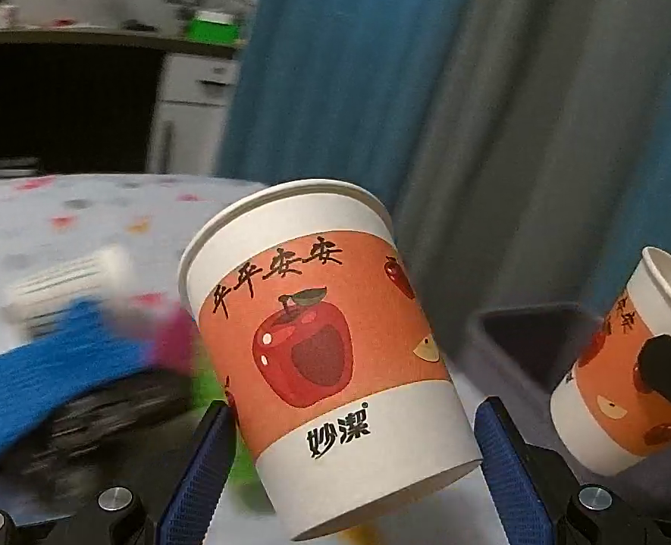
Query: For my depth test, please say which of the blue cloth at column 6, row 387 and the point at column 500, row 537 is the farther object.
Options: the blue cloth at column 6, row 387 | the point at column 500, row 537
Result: the point at column 500, row 537
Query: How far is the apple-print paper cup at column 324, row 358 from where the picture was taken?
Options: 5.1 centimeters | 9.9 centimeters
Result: 9.9 centimeters
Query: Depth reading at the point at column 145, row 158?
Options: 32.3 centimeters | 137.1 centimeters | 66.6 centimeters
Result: 137.1 centimeters
